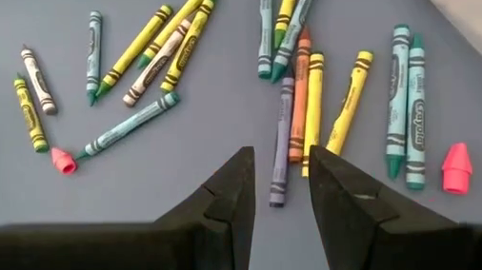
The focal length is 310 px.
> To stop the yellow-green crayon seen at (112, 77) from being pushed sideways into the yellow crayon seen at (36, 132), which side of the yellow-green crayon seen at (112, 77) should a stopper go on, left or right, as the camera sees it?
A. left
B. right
A.
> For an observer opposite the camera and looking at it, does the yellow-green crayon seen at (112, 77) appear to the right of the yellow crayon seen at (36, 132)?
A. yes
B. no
B.
